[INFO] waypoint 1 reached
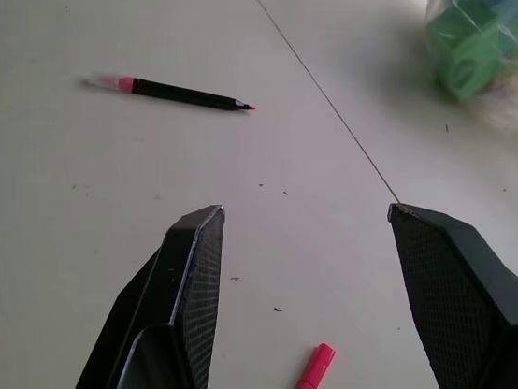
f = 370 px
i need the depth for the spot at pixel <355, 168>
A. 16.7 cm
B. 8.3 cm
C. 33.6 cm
C.
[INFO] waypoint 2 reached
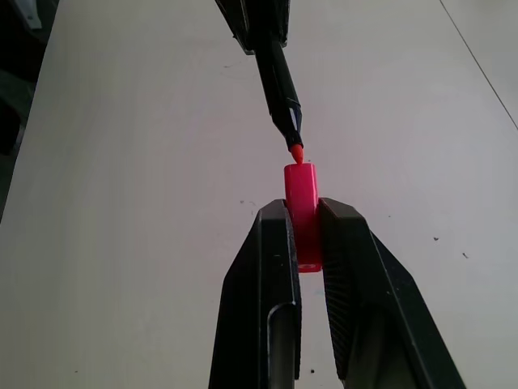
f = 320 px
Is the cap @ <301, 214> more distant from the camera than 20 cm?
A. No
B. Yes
A.
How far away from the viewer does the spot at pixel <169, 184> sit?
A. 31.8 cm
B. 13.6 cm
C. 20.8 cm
C.
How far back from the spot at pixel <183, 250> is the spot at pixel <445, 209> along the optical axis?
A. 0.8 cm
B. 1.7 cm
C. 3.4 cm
C.
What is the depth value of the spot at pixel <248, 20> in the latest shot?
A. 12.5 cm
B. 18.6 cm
A.
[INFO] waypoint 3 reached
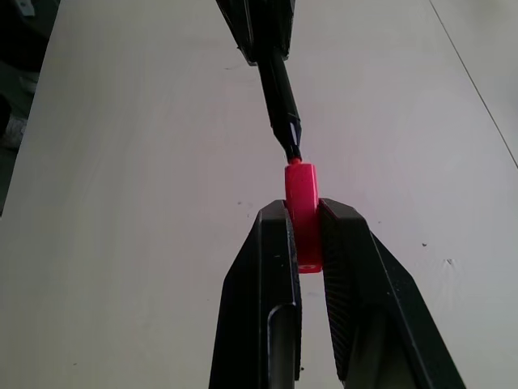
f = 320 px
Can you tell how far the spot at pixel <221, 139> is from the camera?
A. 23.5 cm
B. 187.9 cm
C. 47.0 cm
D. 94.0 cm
A.
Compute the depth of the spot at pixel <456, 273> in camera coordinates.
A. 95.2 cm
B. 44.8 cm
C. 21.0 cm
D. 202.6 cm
C.
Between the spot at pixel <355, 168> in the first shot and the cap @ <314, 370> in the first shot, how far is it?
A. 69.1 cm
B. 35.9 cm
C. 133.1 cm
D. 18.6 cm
D.
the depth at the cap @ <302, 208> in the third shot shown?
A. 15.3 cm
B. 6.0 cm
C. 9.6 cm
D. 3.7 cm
C.
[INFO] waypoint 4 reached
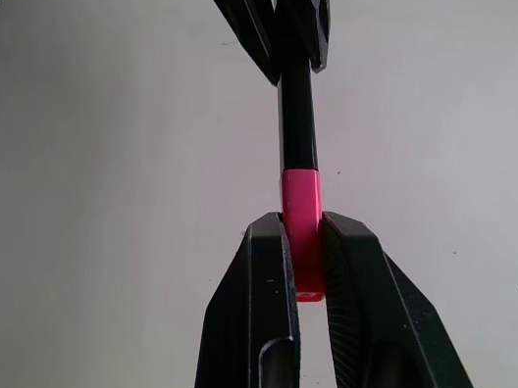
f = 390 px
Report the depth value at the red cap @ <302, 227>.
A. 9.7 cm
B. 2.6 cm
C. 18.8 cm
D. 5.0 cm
A.
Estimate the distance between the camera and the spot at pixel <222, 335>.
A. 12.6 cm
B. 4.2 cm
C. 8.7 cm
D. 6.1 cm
D.
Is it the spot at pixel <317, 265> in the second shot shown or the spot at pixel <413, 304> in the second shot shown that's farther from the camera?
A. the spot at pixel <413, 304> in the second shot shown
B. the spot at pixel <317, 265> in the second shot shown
B.
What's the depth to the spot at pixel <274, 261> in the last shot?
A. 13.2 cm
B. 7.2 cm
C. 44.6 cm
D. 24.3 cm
B.
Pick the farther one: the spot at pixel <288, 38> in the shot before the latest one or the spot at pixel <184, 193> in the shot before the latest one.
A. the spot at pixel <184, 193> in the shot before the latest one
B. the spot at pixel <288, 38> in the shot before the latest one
A.
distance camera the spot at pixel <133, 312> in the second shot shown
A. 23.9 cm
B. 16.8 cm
B.
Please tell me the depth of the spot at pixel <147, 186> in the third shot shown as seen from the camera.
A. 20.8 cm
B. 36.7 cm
A.
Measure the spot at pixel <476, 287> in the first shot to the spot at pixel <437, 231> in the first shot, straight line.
1.5 cm.
